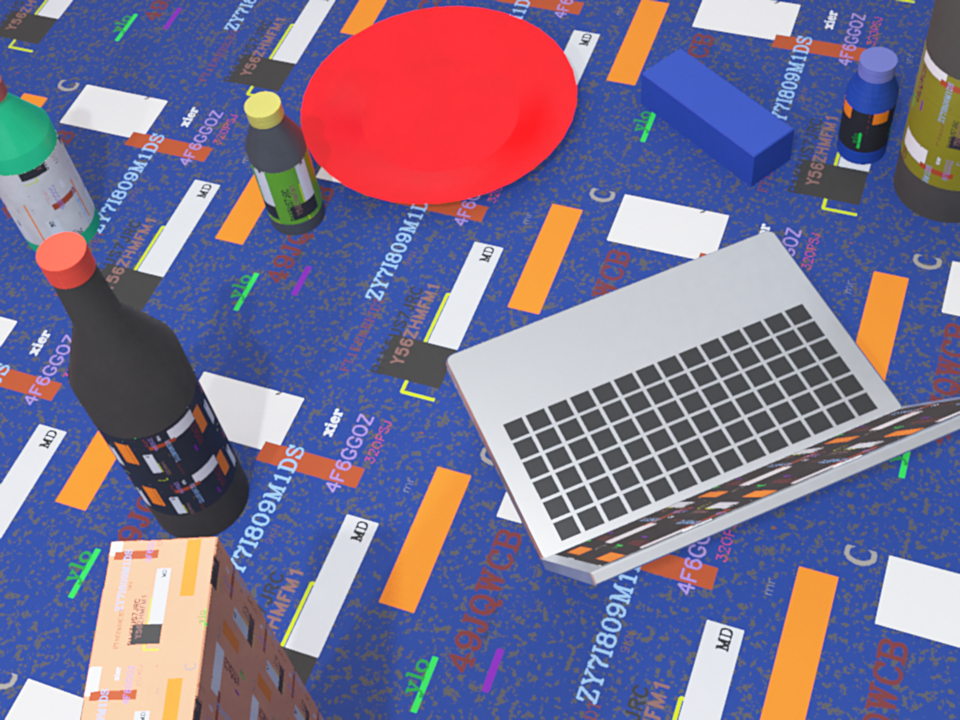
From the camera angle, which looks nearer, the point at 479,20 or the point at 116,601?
the point at 116,601

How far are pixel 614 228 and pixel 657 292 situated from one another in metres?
0.09

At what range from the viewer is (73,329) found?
0.82 meters

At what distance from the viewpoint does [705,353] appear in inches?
40.31

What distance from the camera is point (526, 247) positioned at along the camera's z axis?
1.12 meters

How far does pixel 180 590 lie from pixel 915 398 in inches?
24.44

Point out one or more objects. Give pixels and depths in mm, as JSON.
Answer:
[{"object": "laptop", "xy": [681, 409], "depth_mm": 997}, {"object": "block", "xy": [716, 117], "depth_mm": 1132}]

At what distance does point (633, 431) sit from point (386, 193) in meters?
0.33

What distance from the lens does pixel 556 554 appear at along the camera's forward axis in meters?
0.92

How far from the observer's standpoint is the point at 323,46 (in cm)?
129.7

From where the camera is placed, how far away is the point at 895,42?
1.22 meters

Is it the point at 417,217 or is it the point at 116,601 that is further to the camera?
the point at 417,217

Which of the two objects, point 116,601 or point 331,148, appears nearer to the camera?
point 116,601

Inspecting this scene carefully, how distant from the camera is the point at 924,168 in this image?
1.06 m

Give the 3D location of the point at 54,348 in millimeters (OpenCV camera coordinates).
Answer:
(-366, -10, 1110)

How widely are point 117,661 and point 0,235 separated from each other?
0.71 meters

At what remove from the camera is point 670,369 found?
1019 millimetres

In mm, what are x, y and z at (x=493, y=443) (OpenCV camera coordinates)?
(10, 64, 997)
